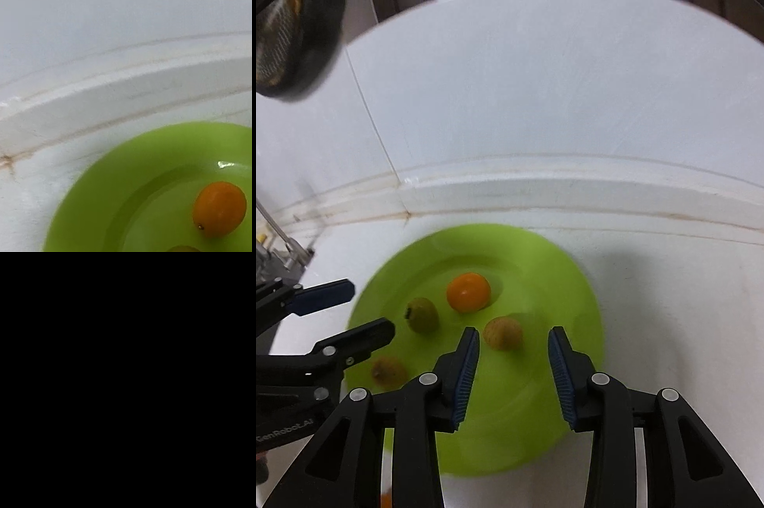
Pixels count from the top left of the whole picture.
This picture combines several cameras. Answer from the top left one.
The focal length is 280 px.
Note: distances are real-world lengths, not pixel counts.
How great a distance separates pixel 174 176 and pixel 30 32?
0.475ft

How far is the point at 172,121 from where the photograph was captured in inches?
9.43

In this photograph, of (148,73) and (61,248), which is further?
(148,73)

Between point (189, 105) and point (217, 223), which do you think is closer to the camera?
point (217, 223)

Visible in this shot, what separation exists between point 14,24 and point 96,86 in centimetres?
8.2

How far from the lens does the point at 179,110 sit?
0.817 feet

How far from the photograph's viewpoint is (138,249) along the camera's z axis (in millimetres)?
148

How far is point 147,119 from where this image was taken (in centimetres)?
24.3

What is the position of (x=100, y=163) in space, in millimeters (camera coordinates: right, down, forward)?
(-17, 24, 182)

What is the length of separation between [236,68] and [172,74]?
6.9cm

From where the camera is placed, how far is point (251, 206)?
162 mm

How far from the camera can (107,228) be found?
0.506ft

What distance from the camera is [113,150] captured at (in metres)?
0.188

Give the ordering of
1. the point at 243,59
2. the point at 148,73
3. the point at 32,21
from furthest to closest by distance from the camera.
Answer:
the point at 243,59
the point at 148,73
the point at 32,21

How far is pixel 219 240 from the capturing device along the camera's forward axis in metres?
0.148

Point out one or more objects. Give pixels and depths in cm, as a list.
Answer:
- green plate [88,234]: 15.0 cm

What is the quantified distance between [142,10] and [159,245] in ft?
0.552

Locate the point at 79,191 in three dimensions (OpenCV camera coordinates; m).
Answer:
(-0.029, 0.040, 0.167)
